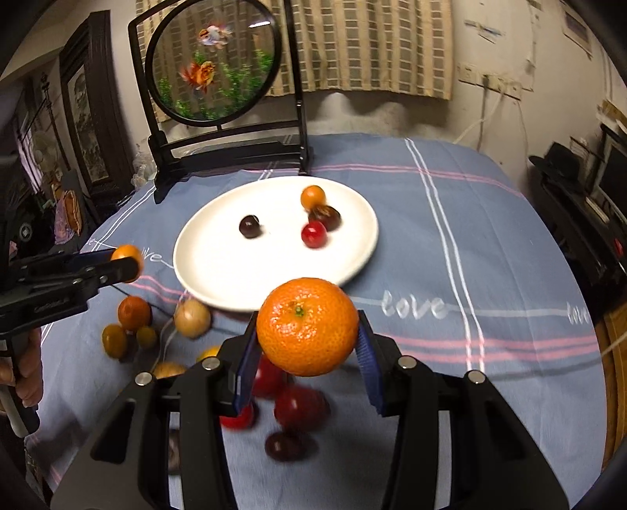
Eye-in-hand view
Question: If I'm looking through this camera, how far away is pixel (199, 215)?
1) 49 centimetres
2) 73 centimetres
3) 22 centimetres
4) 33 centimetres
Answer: 4

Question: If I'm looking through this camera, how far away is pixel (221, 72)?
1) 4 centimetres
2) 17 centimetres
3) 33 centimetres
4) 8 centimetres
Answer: 3

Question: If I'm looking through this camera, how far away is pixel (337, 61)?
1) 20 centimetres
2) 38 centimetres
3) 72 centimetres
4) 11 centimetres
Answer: 3

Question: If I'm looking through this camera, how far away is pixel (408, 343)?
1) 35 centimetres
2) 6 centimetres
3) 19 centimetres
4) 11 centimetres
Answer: 3

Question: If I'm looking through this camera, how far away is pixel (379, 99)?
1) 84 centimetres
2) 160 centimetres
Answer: 1

